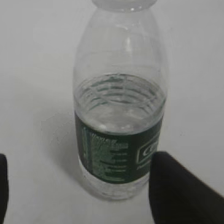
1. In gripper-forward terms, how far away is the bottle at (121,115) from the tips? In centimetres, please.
Around 6.6 centimetres forward.
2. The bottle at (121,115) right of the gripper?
yes
